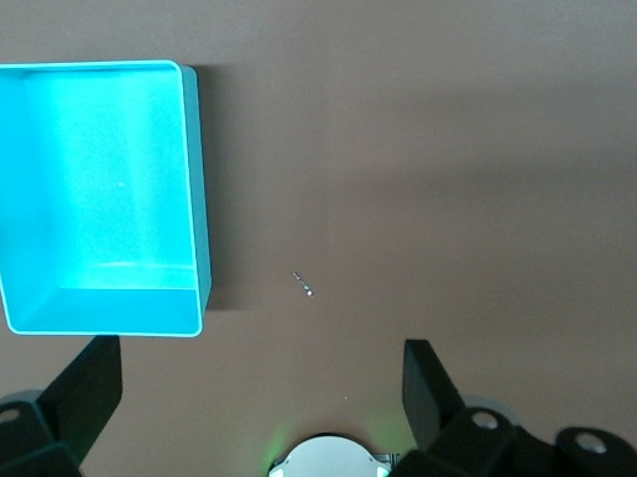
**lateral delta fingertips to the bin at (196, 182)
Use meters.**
0.098 m to the left

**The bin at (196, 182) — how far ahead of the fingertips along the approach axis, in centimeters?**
approximately 37.2 cm

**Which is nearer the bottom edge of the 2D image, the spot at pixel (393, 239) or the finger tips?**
the finger tips

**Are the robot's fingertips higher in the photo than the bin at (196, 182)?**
no

